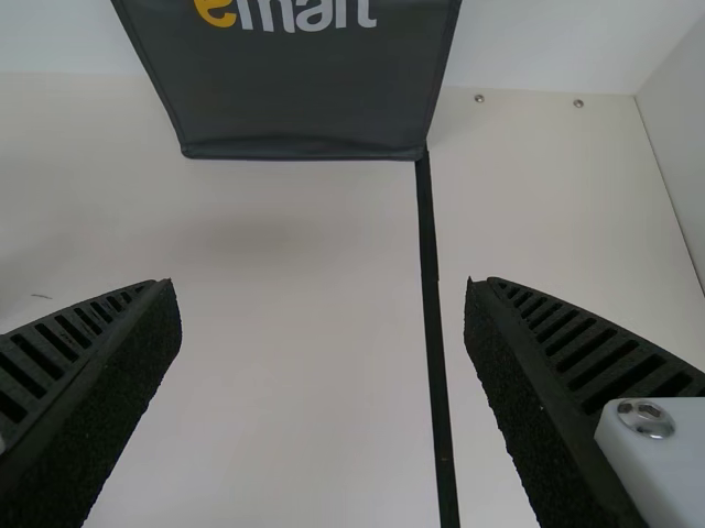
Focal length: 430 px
camera-to-surface at (616, 212) distance = 525 mm
the surface at (535, 274) or the surface at (566, 348) farther away = the surface at (535, 274)
the surface at (277, 195) range from camera = 510 mm
range to the surface at (550, 195) = 531 mm
the surface at (19, 156) depth from viewpoint = 516 mm
the surface at (288, 206) z-depth = 504 mm
spatial distance the surface at (277, 195) to the surface at (566, 348) = 456 mm
